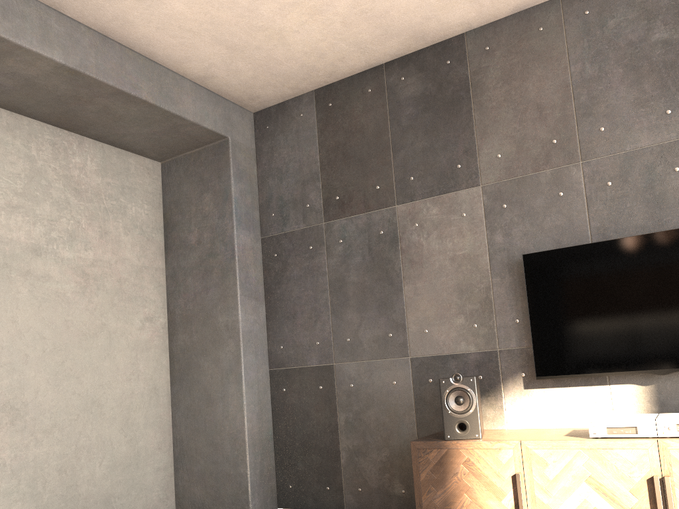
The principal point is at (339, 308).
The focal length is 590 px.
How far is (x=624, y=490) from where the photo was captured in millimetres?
2653

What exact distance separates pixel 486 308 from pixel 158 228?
8.65 ft

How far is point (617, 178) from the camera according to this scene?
3.23 m

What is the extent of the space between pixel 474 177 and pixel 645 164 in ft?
3.12

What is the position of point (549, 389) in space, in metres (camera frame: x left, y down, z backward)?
(-1.20, 0.46, -3.35)

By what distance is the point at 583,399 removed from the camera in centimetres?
325

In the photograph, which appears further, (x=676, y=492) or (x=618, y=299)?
(x=618, y=299)

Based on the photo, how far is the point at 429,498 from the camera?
3.14m

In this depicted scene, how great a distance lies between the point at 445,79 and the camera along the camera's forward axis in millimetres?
3797

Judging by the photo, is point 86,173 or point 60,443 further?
point 86,173

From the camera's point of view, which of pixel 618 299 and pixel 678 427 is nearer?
pixel 678 427

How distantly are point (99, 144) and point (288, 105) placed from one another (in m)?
1.42

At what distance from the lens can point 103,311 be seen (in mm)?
4117

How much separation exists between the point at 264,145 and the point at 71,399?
2319 mm

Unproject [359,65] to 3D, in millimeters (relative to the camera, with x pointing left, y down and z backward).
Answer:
(-135, -1682, -4054)

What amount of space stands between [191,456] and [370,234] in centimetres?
211

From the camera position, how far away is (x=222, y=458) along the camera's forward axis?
4223mm

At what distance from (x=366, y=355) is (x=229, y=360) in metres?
1.02

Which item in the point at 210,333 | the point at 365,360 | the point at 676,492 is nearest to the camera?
the point at 676,492

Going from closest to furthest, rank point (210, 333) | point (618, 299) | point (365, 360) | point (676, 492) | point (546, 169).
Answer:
point (676, 492), point (618, 299), point (546, 169), point (365, 360), point (210, 333)

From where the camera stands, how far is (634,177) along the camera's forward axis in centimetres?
318

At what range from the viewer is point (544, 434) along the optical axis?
3.08 m

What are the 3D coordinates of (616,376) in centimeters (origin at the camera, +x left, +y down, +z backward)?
(-150, 37, -317)
